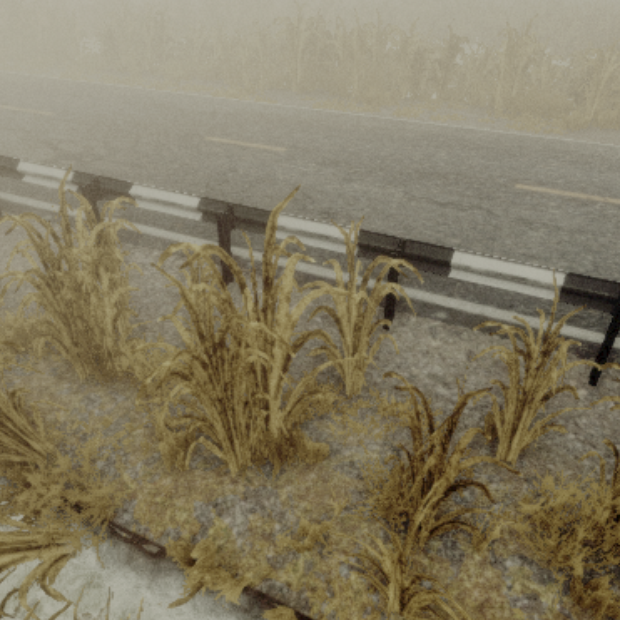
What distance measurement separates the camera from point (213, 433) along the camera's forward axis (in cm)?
391

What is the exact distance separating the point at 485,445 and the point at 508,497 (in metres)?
0.51

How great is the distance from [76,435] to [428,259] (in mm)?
3612

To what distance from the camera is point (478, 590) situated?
3.28 meters

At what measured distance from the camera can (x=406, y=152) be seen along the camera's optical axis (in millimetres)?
9937

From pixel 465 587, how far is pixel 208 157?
825 cm

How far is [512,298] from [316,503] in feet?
11.0

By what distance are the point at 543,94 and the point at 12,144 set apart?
12317 millimetres

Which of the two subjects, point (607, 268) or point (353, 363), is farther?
point (607, 268)

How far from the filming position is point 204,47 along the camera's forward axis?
18321mm

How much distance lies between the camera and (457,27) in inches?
980

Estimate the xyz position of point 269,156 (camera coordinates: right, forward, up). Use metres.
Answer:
(-0.71, 9.73, 2.70)

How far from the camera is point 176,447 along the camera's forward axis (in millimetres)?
4041

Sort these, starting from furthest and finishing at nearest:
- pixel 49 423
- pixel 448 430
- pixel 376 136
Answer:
pixel 376 136, pixel 49 423, pixel 448 430

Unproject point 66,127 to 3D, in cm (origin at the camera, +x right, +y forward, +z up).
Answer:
(-502, 1130, 371)

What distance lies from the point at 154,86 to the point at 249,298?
48.2 feet

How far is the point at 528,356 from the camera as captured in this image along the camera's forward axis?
11.8 ft

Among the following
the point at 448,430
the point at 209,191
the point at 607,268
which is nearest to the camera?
the point at 448,430

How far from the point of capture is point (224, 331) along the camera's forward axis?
125 inches

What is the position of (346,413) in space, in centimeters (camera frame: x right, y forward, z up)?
(32, 461, -91)

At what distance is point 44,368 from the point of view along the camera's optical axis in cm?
513

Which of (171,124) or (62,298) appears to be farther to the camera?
(171,124)

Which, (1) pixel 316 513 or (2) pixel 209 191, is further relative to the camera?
(2) pixel 209 191
